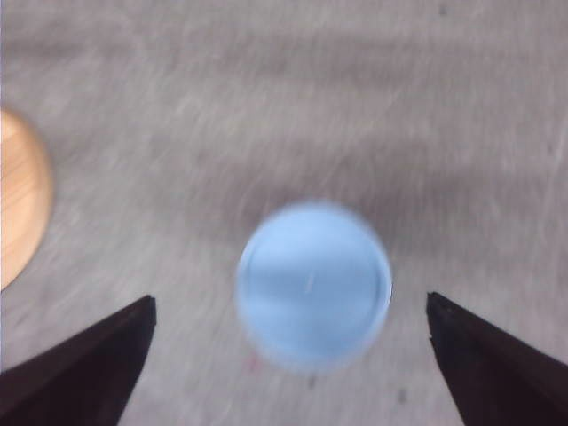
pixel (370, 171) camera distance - 26cm
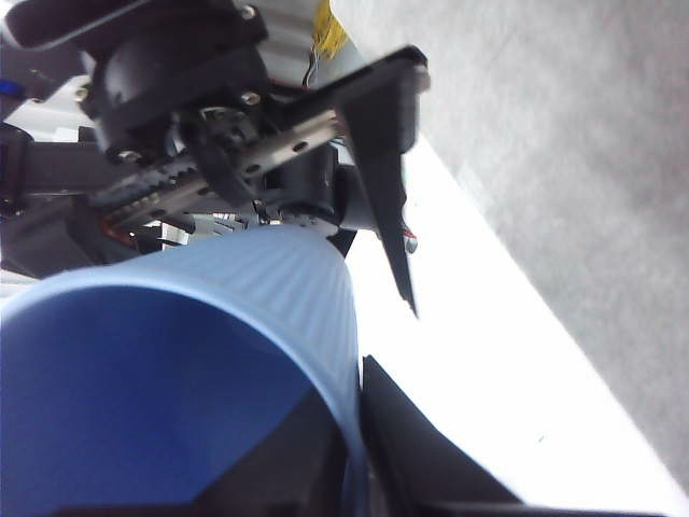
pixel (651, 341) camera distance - 24cm
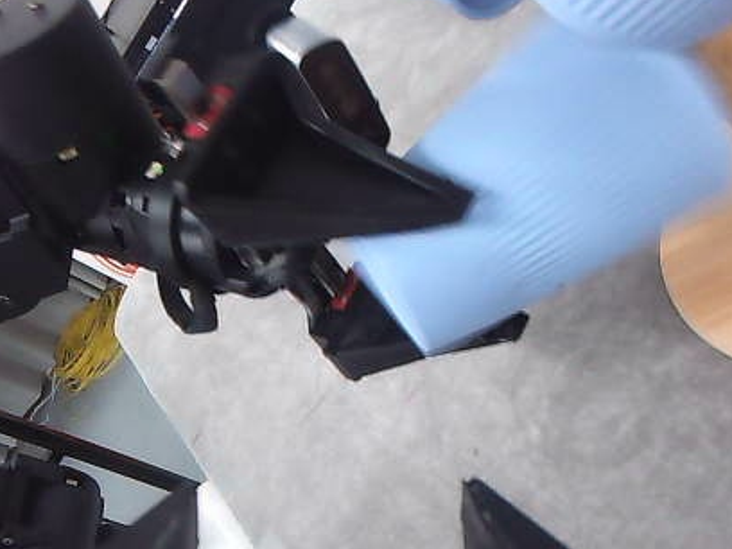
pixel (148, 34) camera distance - 168cm
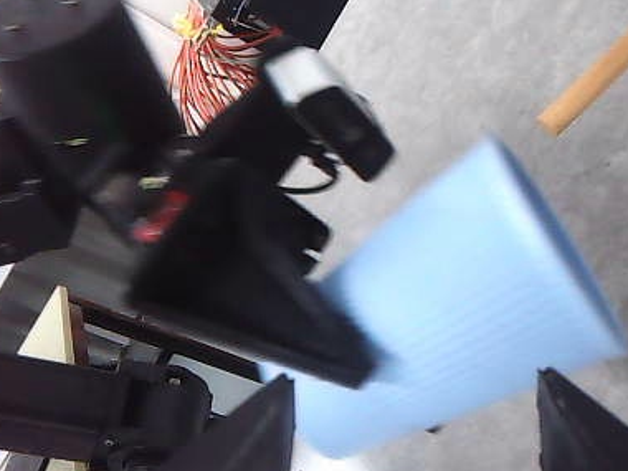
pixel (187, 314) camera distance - 22cm
